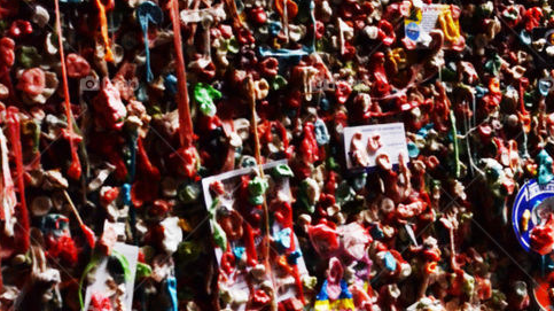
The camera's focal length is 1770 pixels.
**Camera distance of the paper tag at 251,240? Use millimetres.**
The depth is 2073 mm.

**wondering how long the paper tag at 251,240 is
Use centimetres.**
Estimated 16.5 cm.

